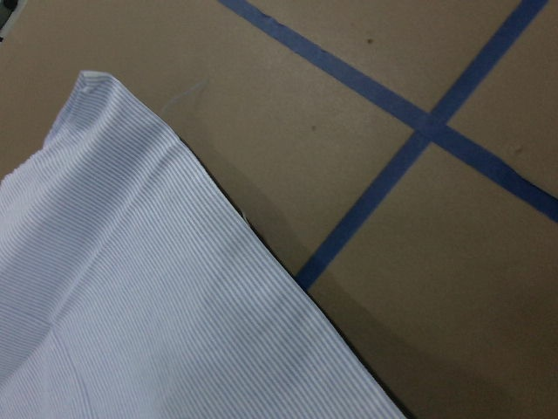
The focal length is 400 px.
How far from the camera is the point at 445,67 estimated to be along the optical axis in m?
0.198

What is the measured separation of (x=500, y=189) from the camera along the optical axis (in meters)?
0.178

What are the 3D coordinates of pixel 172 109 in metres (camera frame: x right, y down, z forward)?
(-0.074, -0.068, 0.278)

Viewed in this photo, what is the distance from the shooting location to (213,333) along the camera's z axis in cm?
22.3

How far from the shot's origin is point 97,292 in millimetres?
277

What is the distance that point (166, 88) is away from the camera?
284 mm

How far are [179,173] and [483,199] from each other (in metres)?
0.170

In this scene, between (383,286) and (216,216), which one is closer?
(383,286)

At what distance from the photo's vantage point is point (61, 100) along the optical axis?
0.340 meters

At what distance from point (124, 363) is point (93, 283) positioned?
0.201 ft

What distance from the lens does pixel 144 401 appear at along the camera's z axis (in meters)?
0.238

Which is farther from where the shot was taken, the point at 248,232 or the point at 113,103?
the point at 113,103

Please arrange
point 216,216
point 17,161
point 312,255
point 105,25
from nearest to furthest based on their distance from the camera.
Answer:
point 312,255, point 216,216, point 105,25, point 17,161

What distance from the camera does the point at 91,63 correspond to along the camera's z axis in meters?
0.330

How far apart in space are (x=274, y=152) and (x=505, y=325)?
0.144 m

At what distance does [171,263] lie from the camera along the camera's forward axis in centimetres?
24.7

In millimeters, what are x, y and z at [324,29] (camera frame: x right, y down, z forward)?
(26, -104, 234)

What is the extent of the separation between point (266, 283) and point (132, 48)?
0.217m

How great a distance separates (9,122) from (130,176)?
0.190m

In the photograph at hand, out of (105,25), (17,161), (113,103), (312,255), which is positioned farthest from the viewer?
(17,161)

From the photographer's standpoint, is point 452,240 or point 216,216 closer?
point 452,240

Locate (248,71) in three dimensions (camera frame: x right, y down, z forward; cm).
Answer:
(-2.0, -8.6, 25.4)

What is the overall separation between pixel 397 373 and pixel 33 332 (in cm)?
26.3
